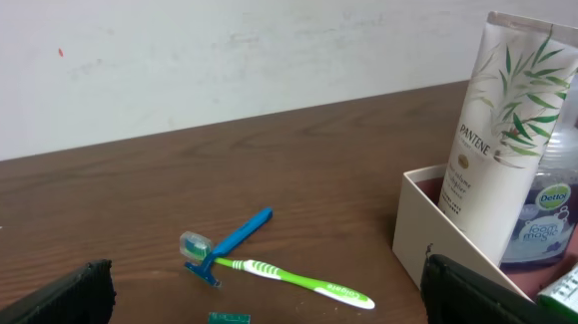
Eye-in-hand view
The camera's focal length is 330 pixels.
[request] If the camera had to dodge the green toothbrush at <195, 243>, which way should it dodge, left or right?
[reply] right
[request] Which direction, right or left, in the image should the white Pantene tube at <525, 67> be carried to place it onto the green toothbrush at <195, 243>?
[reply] left
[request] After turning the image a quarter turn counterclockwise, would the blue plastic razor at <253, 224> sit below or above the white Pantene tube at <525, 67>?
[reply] below
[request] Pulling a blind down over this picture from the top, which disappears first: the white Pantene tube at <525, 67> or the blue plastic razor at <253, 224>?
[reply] the white Pantene tube
